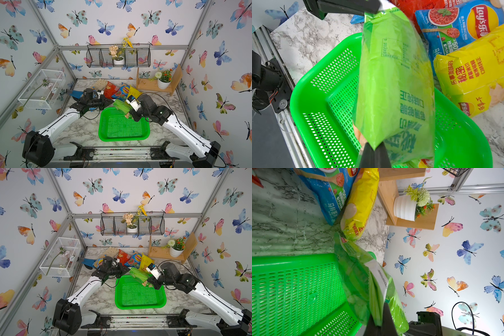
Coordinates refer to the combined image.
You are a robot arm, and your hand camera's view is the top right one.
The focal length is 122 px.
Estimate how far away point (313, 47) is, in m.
0.46
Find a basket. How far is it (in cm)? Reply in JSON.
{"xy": [297, 95], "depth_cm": 28.8}
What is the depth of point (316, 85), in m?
0.32
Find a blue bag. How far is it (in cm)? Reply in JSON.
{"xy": [463, 23], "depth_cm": 28.9}
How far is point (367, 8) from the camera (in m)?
0.14
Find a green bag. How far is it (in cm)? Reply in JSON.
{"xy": [394, 78], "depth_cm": 9.5}
